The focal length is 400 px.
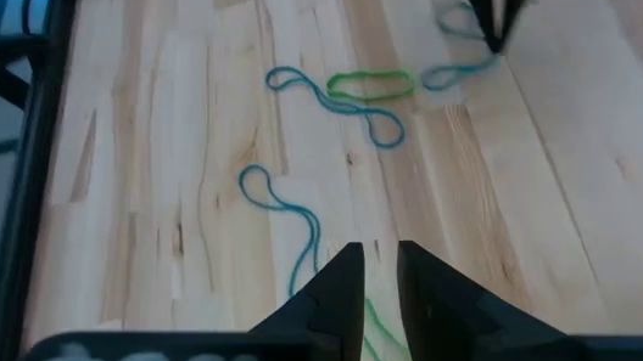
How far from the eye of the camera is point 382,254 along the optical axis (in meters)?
0.29

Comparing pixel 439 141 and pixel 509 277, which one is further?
pixel 439 141

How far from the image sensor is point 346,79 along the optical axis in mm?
358

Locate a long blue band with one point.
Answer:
(325,100)

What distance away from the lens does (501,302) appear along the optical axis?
0.223 ft

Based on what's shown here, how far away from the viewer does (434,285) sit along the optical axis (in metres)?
0.08

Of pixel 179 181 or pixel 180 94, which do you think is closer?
pixel 179 181

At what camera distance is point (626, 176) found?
262mm

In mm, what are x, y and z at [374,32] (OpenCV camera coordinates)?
(50, -139, 371)

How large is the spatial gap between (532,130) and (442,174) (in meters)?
0.08

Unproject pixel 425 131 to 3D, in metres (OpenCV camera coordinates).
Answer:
(0.085, -0.040, 0.317)

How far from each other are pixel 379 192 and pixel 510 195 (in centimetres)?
9.7

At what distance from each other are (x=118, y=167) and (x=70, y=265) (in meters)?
0.10

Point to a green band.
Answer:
(370, 86)

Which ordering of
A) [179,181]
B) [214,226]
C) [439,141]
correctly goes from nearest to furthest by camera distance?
[439,141], [214,226], [179,181]

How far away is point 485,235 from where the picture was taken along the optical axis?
27.3cm

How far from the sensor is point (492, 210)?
278mm

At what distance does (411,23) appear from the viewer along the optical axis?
0.36 meters
